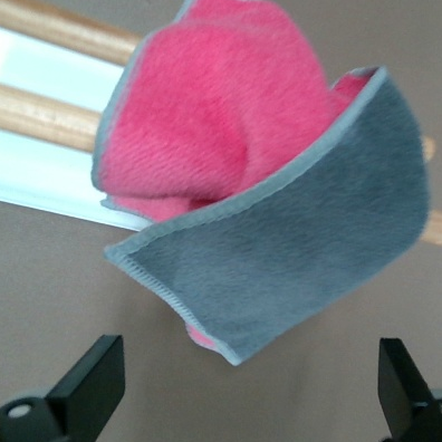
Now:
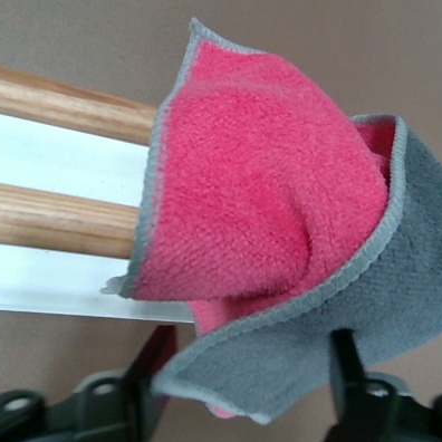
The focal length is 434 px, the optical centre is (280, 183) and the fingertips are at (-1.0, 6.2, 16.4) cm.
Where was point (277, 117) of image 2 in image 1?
[241, 51]
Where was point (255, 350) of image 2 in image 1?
[202, 253]
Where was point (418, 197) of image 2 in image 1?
[365, 133]
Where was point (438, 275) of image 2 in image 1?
[369, 201]
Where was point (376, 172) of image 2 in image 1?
[327, 106]
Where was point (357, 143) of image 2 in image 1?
[317, 80]
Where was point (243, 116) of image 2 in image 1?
[214, 48]
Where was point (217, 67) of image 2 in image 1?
[214, 10]
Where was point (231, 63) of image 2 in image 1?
[228, 7]
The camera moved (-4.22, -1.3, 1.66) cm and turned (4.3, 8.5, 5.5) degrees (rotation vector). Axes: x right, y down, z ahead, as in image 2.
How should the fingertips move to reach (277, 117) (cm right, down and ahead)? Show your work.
Match in image 1: (241, 51)
Lens distortion: small
Without the rotation = (241, 51) rotated by (-4.3, -8.5, -5.5) degrees = (165, 90)
Disparity in x = 165 - 277 = -112 px
Pixels from centre = 165 - 280 = -115 px
Depth = (focal length × move right - pixels from centre × move ahead) / disparity = (434 × (-4.22) - (-115) × 1.66) / (-112) = (-1831.48 - (-190.9)) / (-112) = -1640.58 / (-112) = 14.6 cm
Right of the camera = (x - centre x) × depth / focal length = (277 - 280) × 14.6 / 434 = -0.1 cm
Down from the camera = (y - centre y) × depth / focal length = (117 - 183) × 14.6 / 434 = -2.2 cm
From the fingertips = (right, down, depth) - fingertips = (-0.1, -2.2, 14.6) - (-1.0, 6.2, 16.4) = (0.9, -8.4, -1.8) cm
Between the fingers? no
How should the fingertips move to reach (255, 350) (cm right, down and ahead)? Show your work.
Match in image 1: (202, 253)
Lens distortion: small
Without the rotation = (202, 253) rotated by (-4.3, -8.5, -5.5) degrees = (141, 301)
Disparity in x = 141 - 255 = -114 px
Pixels from centre = 141 - 280 = -139 px
Depth = (focal length × move right - pixels from centre × move ahead) / disparity = (434 × (-4.22) - (-139) × 1.66) / (-114) = (-1831.48 - (-230.74)) / (-114) = -1600.74 / (-114) = 14.0 cm
Right of the camera = (x - centre x) × depth / focal length = (255 - 280) × 14.0 / 434 = -0.8 cm
Down from the camera = (y - centre y) × depth / focal length = (350 - 183) × 14.0 / 434 = 5.4 cm
From the fingertips = (right, down, depth) - fingertips = (-0.8, 5.4, 14.0) - (-1.0, 6.2, 16.4) = (0.2, -0.8, -2.4) cm
Between the fingers? maybe
